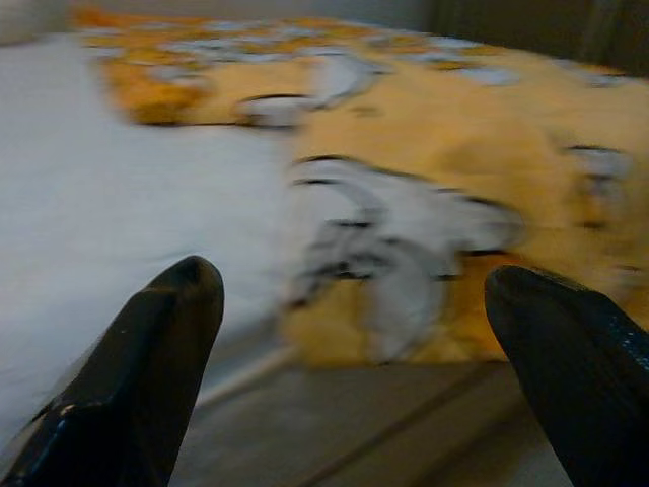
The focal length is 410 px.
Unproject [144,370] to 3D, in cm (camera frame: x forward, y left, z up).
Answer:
(6.3, 2.7, -2.0)

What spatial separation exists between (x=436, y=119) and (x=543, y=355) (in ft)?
1.247

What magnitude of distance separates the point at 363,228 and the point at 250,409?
17.0 centimetres

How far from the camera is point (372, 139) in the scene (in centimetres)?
39.8

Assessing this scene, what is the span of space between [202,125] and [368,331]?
33.1cm

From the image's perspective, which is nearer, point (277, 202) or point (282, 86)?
point (277, 202)

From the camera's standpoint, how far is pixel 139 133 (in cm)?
49.0

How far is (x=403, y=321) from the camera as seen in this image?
350mm

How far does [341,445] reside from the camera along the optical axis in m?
0.413

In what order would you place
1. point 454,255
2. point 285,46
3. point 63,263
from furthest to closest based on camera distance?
point 285,46 > point 454,255 > point 63,263

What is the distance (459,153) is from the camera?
0.396 meters

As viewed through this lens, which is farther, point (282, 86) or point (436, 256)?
point (282, 86)

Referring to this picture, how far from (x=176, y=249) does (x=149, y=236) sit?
2.7 cm

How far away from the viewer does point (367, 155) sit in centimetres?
38.5

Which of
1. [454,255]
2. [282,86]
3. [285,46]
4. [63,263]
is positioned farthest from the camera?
[285,46]

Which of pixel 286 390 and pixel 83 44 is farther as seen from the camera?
pixel 83 44

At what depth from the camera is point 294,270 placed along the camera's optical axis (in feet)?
1.047

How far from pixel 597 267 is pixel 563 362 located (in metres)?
0.397

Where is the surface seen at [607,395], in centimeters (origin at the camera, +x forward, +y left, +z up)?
(6.4, -4.5, -2.5)

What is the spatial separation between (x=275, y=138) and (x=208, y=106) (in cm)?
9.8

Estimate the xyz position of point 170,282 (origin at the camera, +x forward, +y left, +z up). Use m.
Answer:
(0.084, 0.031, -0.009)

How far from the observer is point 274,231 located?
337mm

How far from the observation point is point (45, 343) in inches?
10.34
